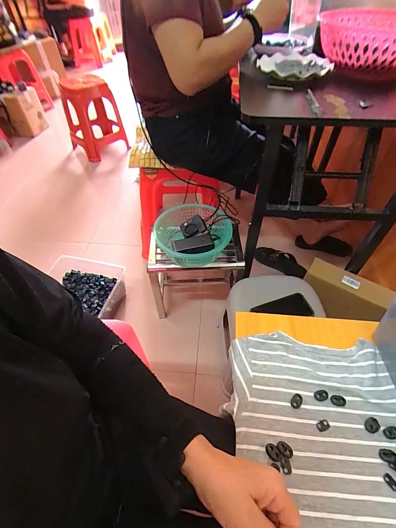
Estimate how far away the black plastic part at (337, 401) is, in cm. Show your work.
Endpoints: (330, 401), (346, 401)
True size ≈ 2.4 cm
Size in pixels = 346 - 330 = 16 px
Focal length ≈ 260 px
Depth = focal length * true size / size in pixels = 260 * 2.4 / 16 = 39.0 cm
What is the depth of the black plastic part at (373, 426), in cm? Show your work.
Endpoints: (372, 417), (372, 434)
True size ≈ 2.4 cm
Size in pixels = 434 - 417 = 17 px
Depth = focal length * true size / size in pixels = 260 * 2.4 / 17 = 36.7 cm
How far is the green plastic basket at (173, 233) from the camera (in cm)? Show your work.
Endpoints: (152, 234), (232, 234)
True size ≈ 26.1 cm
Size in pixels = 232 - 152 = 80 px
Depth = focal length * true size / size in pixels = 260 * 26.1 / 80 = 84.8 cm
